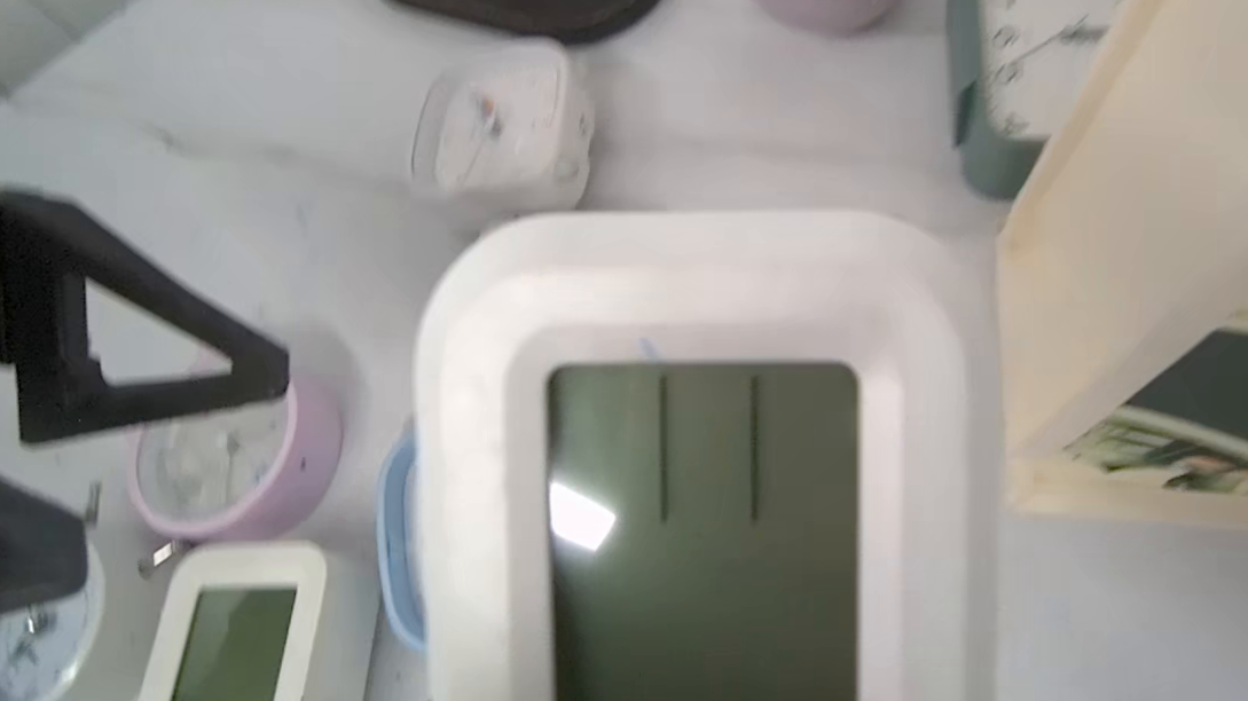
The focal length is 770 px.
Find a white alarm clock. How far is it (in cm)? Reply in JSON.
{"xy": [507, 117], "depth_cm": 40.1}
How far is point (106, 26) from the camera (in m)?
0.519
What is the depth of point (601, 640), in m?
0.075
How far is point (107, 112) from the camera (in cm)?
48.4
